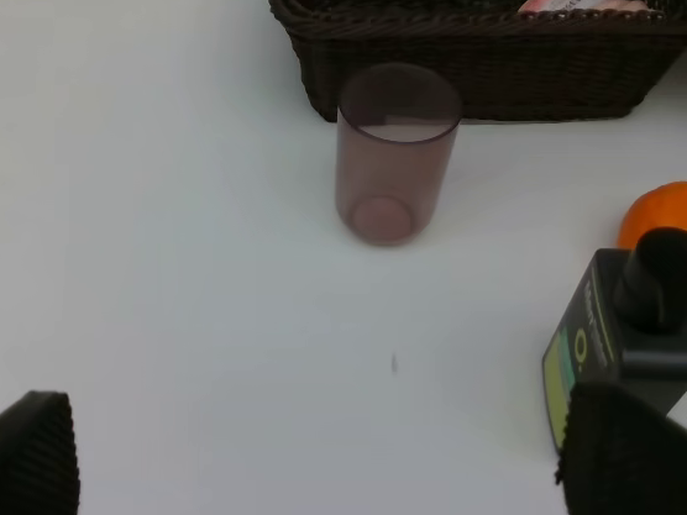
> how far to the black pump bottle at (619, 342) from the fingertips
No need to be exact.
0.22 metres
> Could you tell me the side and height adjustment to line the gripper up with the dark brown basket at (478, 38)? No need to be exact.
right by 0.11 metres; up by 0.00 metres
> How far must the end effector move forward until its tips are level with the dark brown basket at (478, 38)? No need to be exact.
0.37 metres
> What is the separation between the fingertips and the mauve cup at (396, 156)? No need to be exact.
0.29 metres
